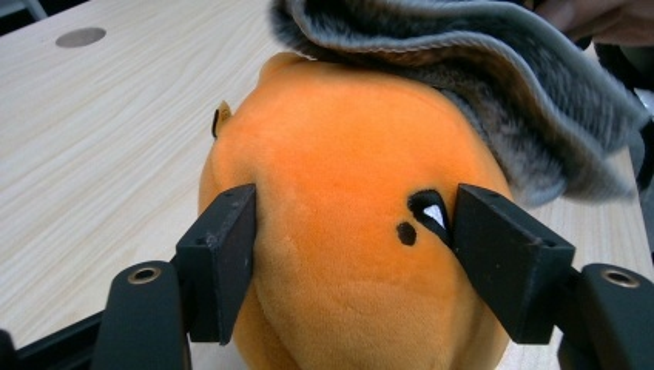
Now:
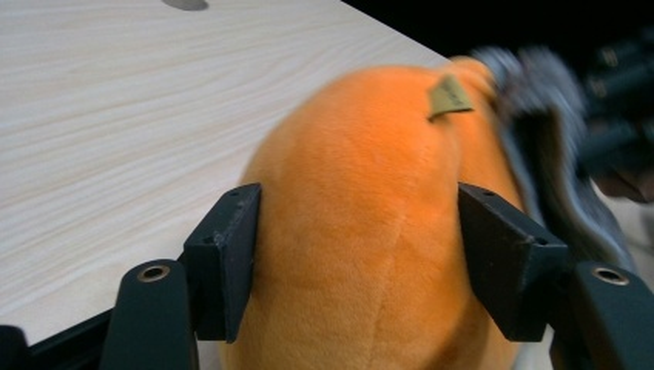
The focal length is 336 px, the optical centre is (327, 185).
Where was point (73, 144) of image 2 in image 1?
[1, 220]
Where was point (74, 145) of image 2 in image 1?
[3, 221]
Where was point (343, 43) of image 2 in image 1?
[250, 17]
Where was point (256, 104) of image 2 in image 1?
[174, 112]
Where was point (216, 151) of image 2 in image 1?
[143, 174]
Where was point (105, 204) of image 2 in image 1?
[46, 264]
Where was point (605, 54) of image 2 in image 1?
moved
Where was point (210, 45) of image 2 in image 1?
[115, 72]
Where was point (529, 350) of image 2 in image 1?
hidden
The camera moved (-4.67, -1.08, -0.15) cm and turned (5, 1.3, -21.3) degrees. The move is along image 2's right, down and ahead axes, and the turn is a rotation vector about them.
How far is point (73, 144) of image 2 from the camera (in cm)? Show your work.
Same point in image 1: (1, 220)
Lens distortion: small
Corrected for the turn = (1, 220) rotated by (-5, -1.3, 21.3) degrees = (-9, 125)
Disparity in x = -9 - 73 = -82 px
Pixels from centre = -9 - 327 = -336 px
Depth = (focal length * move right - pixels from centre * move ahead) / disparity = (336 * (-4.67) - (-336) * (-0.15)) / (-82) = (-1569.12 - 50.4) / (-82) = -1619.52 / (-82) = 19.8 cm
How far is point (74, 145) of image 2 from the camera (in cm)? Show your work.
Same point in image 1: (3, 221)
Lens distortion: small
Corrected for the turn = (3, 221) rotated by (-5, -1.3, 21.3) degrees = (-7, 127)
Disparity in x = -7 - 74 = -81 px
Pixels from centre = -7 - 327 = -334 px
Depth = (focal length * move right - pixels from centre * move ahead) / disparity = (336 * (-4.67) - (-334) * (-0.15)) / (-81) = (-1569.12 - 50.1) / (-81) = -1619.22 / (-81) = 20.0 cm
